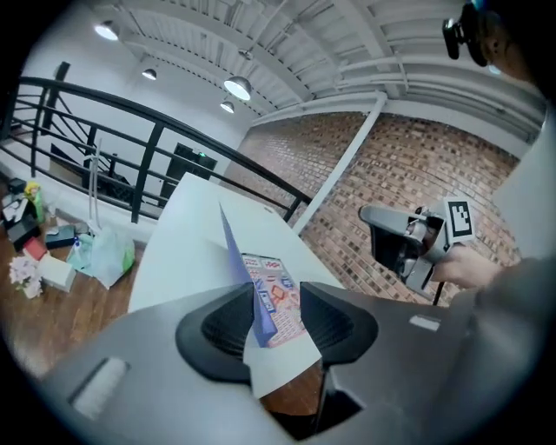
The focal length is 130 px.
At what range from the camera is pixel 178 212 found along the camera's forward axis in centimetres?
29.0

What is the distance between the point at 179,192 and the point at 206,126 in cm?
571.5

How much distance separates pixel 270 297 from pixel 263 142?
382.3 cm

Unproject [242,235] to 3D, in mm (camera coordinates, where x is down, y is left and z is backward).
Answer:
(48, 109, -397)

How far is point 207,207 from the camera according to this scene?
1.358ft

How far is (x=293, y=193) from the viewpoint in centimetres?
132.2

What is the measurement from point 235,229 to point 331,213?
3.714ft

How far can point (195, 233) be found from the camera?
27.1cm

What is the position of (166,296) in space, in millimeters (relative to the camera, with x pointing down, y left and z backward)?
(100, 147, -126)

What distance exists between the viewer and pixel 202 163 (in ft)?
16.907

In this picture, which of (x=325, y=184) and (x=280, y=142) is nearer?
(x=325, y=184)

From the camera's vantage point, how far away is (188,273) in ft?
0.587

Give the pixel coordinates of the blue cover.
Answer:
(234,252)

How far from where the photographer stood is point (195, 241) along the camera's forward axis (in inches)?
9.79

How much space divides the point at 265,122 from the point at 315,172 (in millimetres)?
3610

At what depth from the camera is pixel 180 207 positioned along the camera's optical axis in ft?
1.032

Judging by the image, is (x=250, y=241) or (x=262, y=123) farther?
(x=262, y=123)

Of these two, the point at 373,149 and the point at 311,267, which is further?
the point at 373,149
